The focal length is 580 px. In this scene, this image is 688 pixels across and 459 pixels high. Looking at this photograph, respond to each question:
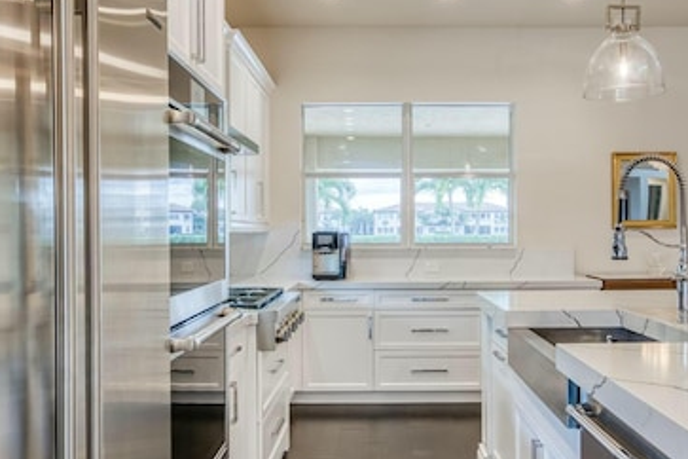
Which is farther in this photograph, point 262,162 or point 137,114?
point 262,162

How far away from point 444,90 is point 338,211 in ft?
4.37

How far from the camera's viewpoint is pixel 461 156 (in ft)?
15.7

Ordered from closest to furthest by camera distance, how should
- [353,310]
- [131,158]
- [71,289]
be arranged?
1. [71,289]
2. [131,158]
3. [353,310]

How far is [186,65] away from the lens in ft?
5.60

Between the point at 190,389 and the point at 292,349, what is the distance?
2504mm

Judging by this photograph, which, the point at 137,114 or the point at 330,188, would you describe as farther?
the point at 330,188

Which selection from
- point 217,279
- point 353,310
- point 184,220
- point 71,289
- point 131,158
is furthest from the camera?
point 353,310

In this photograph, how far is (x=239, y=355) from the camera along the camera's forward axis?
236 cm

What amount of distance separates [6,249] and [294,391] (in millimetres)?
3706

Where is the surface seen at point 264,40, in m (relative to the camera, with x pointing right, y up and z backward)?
(-0.64, 1.55, -4.76)

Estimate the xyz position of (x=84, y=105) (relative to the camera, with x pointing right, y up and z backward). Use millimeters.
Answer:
(-387, 186, -884)

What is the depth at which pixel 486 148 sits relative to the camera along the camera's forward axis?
4.79 metres

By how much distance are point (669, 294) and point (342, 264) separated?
2393 millimetres

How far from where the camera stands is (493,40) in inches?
185

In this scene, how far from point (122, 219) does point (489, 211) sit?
13.3 feet

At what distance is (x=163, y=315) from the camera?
50.6 inches

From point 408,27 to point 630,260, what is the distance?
8.70ft

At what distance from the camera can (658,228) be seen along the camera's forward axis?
4.63 metres

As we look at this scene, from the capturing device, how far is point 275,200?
475 centimetres

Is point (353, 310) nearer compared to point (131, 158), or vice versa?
point (131, 158)

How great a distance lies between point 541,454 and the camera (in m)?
1.88

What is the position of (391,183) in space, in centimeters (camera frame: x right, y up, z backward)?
(40, 39, -480)
